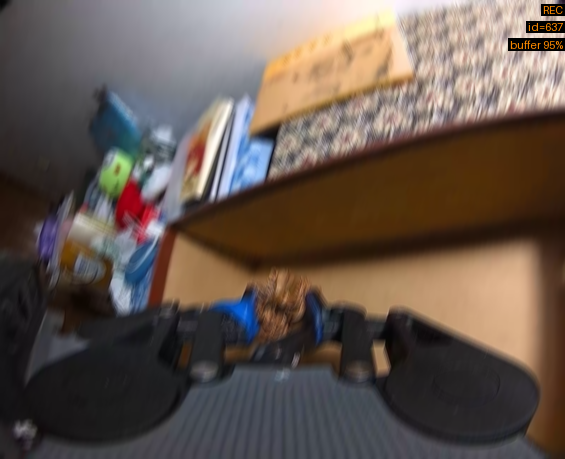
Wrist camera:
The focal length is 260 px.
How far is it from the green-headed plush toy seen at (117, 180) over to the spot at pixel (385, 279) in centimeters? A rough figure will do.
A string stretched from the green-headed plush toy seen at (117, 180) to the spot at pixel (385, 279) would measure 65 cm.
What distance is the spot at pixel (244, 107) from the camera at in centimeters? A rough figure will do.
The spot at pixel (244, 107) sits 45 cm from the camera.
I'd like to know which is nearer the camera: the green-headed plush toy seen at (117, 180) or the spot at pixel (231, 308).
Weighing the green-headed plush toy seen at (117, 180) against the spot at pixel (231, 308) for camera distance, the nearer is the spot at pixel (231, 308).
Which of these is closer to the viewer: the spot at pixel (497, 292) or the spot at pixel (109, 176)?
Of the spot at pixel (497, 292) and the spot at pixel (109, 176), the shallower in depth is the spot at pixel (497, 292).
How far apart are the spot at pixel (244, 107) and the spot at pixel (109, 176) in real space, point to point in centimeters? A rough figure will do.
Going straight from the spot at pixel (244, 107) to the spot at pixel (109, 176) covers 40 cm.
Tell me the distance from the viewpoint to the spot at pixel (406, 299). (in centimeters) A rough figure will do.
The range from the camera to the spot at pixel (406, 299) is 17 cm.
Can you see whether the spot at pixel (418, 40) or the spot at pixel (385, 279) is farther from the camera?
When the spot at pixel (418, 40) and the spot at pixel (385, 279) are compared by camera distance, the farther is the spot at pixel (418, 40).
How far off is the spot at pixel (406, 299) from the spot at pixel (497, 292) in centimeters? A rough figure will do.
From the spot at pixel (497, 292) to the spot at pixel (406, 299) it is 7 cm.
